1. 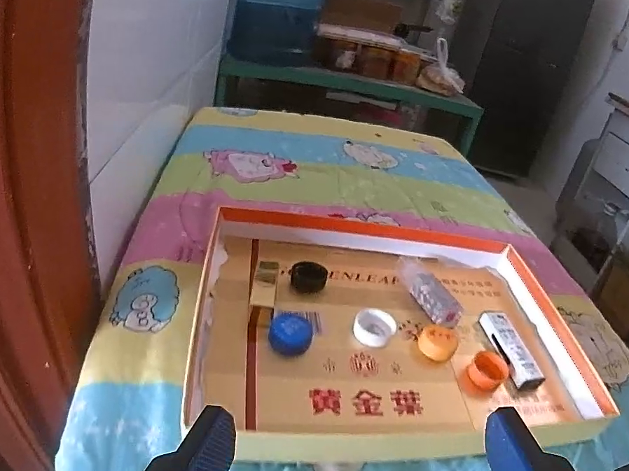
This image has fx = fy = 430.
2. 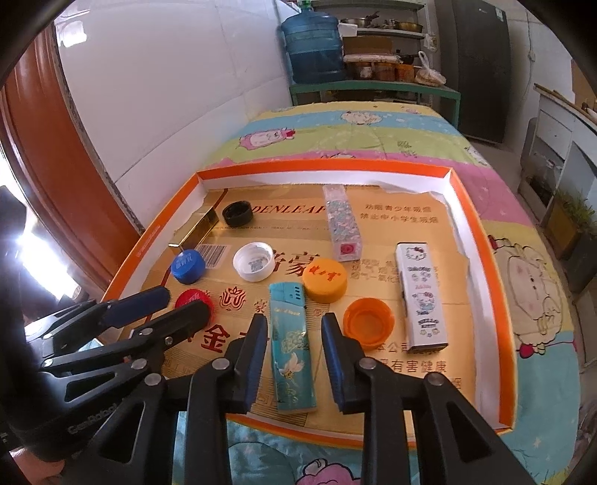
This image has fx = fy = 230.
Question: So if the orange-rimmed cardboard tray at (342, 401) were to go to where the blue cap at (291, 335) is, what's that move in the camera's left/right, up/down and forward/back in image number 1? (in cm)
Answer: left: 3.4, up: 4.2, forward: 1.1

